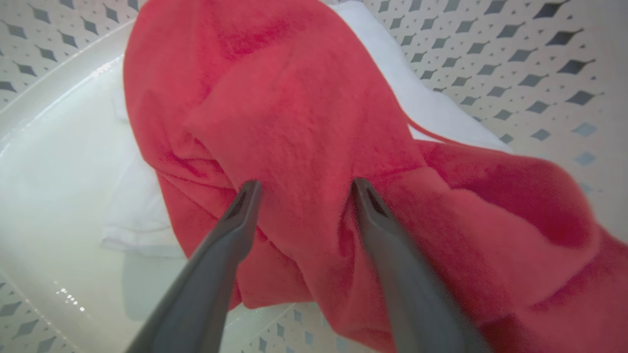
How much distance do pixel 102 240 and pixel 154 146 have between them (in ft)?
0.24

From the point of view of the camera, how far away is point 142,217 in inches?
5.74

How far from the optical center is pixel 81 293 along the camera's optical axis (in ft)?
0.44

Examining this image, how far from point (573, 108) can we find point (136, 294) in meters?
0.24

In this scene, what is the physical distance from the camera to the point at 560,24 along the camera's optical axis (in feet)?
0.28

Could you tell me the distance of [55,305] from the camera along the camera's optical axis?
0.408ft

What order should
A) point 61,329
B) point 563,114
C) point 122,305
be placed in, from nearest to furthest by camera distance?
point 563,114 → point 61,329 → point 122,305

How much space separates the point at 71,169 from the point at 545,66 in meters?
0.25

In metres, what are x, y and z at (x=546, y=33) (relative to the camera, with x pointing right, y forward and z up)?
(0.094, 0.091, 0.055)

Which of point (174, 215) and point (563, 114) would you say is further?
point (174, 215)

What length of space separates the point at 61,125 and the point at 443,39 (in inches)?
8.76

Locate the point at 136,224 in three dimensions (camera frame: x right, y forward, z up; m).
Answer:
(-0.111, 0.145, -0.034)

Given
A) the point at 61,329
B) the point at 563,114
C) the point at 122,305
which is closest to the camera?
the point at 563,114

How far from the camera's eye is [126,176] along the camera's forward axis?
0.14 m

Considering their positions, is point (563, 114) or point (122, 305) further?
point (122, 305)

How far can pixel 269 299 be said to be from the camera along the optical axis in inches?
4.97

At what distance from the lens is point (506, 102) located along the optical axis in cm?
11.2

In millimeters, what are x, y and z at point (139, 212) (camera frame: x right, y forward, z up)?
(-109, 146, -26)

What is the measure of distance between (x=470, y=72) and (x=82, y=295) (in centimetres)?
25.3

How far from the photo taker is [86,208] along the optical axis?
0.14 meters

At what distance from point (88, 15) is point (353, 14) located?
0.484 feet

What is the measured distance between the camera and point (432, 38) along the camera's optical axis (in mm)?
129

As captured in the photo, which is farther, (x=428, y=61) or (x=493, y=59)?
(x=428, y=61)
